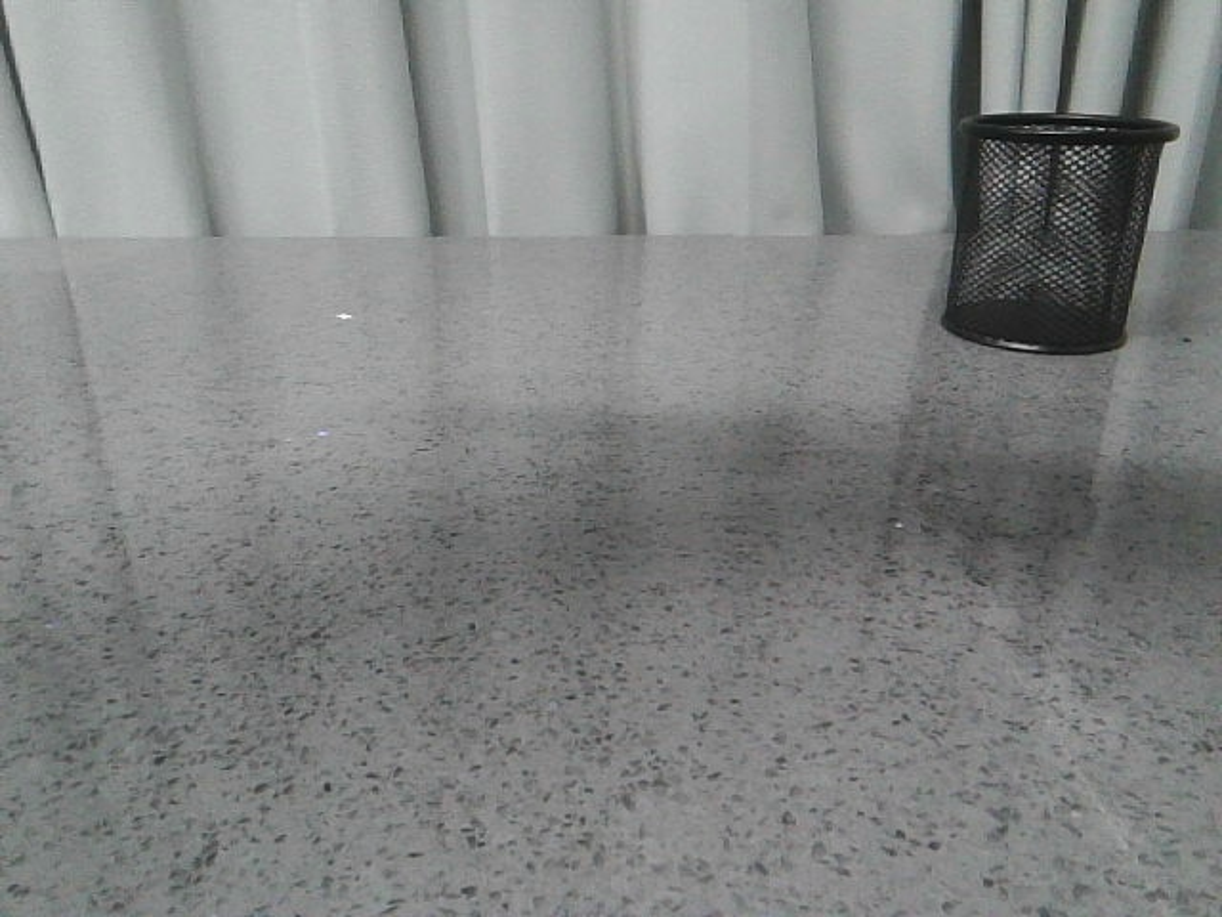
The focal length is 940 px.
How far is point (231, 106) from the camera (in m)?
0.684
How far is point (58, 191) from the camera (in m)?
0.659
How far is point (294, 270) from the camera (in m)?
0.721
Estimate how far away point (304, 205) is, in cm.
70.4
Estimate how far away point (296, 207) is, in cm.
70.5
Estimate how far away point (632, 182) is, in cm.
71.5
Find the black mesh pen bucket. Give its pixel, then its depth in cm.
(1053, 268), 40.9 cm
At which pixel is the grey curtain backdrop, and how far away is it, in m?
(327, 117), 0.640 m
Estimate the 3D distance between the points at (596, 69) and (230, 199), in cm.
29.2
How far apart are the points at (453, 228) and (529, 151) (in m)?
0.101
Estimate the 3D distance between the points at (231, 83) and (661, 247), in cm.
33.3
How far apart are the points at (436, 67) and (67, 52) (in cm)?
24.1
